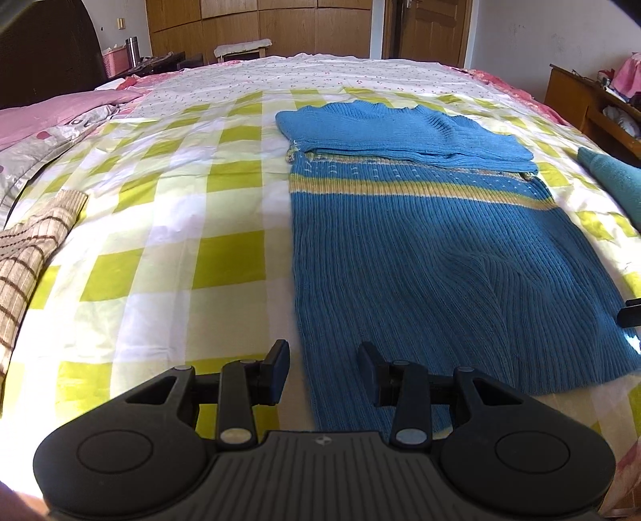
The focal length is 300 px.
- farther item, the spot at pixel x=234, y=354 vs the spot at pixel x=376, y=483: spot at pixel x=234, y=354
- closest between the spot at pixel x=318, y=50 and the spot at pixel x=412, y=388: spot at pixel x=412, y=388
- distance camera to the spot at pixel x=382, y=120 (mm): 342
